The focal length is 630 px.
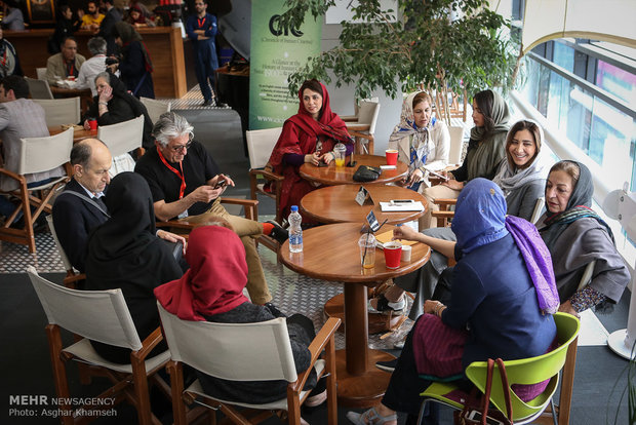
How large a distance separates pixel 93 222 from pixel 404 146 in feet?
8.51

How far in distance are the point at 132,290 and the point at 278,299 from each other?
1.70 metres

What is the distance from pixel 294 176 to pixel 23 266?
2390mm

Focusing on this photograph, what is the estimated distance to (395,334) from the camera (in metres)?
3.94

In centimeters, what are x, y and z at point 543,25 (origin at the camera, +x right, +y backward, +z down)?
(181, -505, -151)

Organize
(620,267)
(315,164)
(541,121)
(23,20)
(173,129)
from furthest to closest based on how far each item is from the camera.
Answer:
(23,20)
(541,121)
(315,164)
(173,129)
(620,267)

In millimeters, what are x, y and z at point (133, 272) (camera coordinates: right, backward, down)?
(-848, -2891, 276)

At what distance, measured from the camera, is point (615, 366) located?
3.59 meters

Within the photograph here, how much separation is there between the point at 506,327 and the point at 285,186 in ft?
8.99

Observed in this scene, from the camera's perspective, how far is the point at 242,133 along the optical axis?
876 centimetres

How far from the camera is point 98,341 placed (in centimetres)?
282

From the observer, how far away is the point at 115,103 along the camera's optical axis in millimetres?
6074

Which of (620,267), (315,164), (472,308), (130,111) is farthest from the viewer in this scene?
(130,111)

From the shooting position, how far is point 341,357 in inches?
142

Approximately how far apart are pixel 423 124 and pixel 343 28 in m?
2.19

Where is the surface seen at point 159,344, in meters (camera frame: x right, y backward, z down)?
(-0.74, -2.95, 0.62)

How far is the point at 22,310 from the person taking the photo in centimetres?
447

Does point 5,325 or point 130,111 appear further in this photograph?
point 130,111

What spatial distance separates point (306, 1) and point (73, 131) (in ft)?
7.62

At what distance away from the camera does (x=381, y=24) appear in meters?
5.83

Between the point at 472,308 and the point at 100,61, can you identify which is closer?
the point at 472,308

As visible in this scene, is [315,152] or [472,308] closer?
[472,308]

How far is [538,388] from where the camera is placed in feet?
8.04
